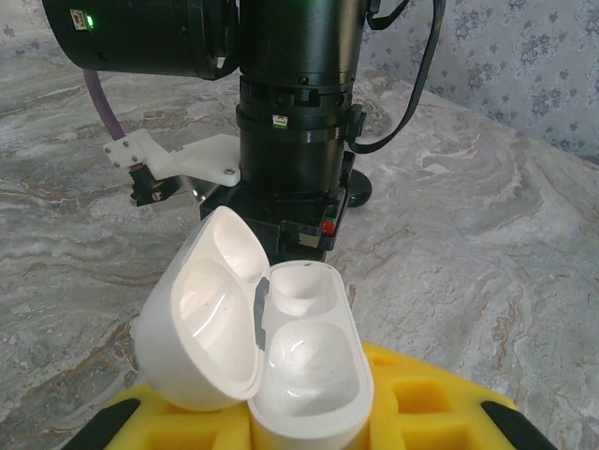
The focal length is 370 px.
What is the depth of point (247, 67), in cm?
15.4
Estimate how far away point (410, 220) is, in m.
0.367
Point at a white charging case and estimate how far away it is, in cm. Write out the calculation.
Location: (234, 330)
Edges: (159, 282), (371, 403)
Span in pixels = √((371 − 159)² + (403 − 282)²) = 244 px
Real span ≈ 4.1 cm
Distance = focal length × real span / span in pixels = 370 × 4.1 / 244 = 6.2 cm
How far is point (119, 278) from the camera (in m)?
0.257
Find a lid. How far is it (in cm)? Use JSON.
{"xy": [200, 335], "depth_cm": 6.0}
